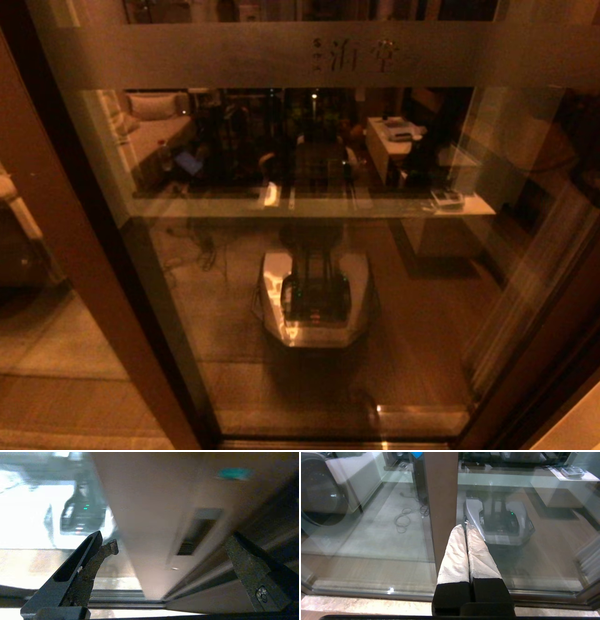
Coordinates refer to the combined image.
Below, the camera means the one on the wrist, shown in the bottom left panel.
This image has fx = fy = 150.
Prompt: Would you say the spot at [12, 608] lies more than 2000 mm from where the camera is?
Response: No.

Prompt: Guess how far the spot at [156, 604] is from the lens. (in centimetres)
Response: Approx. 101.8 cm.

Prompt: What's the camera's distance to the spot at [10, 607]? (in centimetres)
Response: Approx. 95.3 cm.

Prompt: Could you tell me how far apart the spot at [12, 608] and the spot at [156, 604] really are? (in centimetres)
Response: Approx. 92.4 cm.

